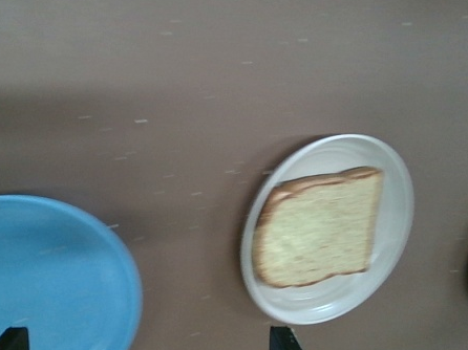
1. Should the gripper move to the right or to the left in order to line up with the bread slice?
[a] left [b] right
[b] right
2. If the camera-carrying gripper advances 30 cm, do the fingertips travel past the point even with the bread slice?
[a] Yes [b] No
[a] Yes
